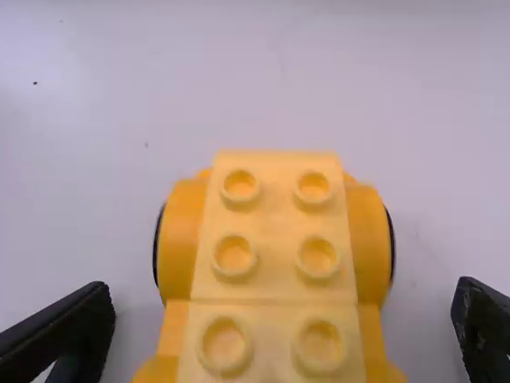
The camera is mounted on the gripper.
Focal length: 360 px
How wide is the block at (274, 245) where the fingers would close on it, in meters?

About 0.031 m

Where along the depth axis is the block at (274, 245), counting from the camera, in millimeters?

About 73 mm

